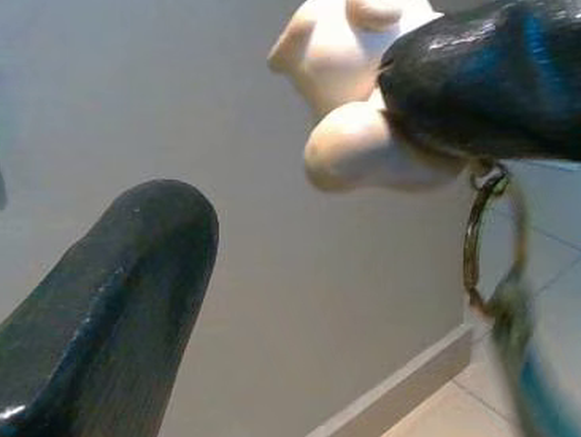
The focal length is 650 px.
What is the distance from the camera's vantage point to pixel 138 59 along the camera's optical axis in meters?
0.565

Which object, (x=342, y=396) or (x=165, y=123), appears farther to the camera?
(x=342, y=396)

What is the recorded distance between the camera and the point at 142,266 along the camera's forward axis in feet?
0.253

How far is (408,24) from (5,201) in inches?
19.68

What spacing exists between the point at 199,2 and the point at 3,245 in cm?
26.2

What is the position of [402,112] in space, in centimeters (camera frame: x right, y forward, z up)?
(1.8, 10.1, 1.7)

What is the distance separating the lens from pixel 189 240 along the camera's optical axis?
0.093 m

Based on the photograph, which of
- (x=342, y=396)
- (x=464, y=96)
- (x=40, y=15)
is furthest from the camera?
(x=342, y=396)

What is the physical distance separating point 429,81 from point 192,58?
0.527 meters

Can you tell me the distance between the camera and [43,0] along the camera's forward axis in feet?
1.638

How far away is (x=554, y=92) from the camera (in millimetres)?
89

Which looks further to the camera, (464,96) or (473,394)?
(473,394)

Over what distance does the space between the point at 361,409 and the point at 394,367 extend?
8.4 centimetres

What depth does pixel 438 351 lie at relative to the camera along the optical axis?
40.96 inches

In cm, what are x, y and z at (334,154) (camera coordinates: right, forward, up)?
(0.7, 10.8, 1.1)

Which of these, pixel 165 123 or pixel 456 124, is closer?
pixel 456 124

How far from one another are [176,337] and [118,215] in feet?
0.061

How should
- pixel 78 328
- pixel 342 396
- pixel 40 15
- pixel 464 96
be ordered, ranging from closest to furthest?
pixel 78 328 < pixel 464 96 < pixel 40 15 < pixel 342 396

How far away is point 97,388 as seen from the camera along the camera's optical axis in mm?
68

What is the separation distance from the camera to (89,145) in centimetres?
57.0

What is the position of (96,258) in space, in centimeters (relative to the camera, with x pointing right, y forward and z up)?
(-2.1, 7.5, -0.4)

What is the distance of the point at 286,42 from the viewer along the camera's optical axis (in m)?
0.124

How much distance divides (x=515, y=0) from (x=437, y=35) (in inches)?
0.50
